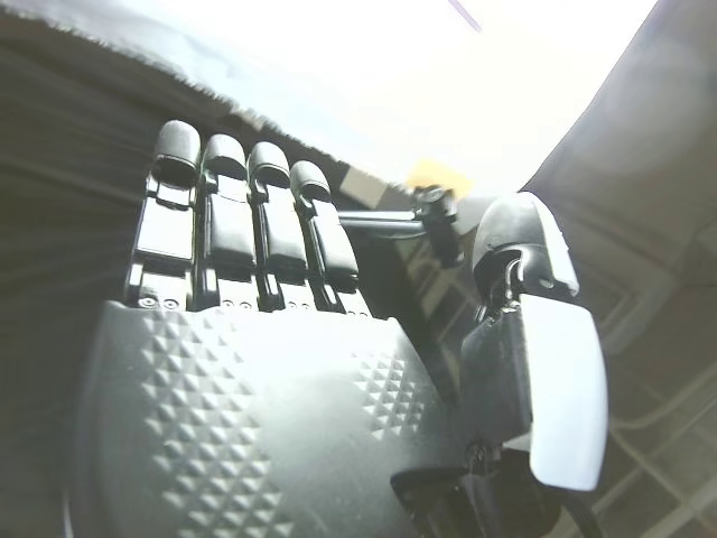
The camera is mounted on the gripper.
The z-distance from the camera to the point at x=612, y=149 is 2.0 m.
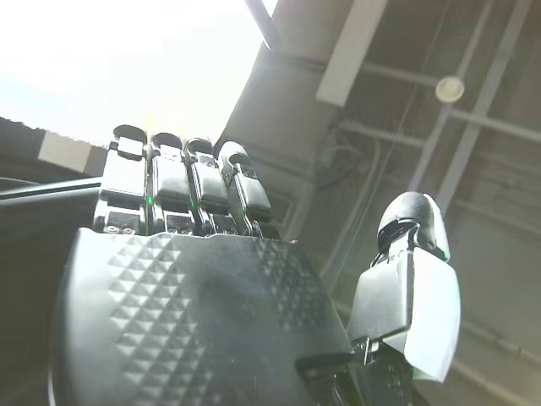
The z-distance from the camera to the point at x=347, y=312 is 2.4 m.
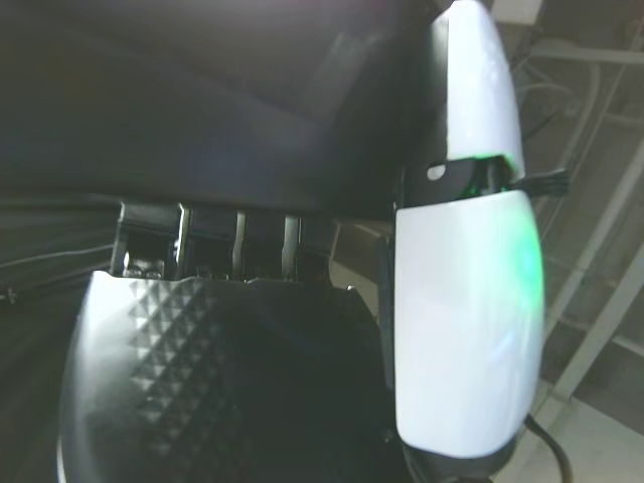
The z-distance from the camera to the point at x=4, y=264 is 0.5 m.
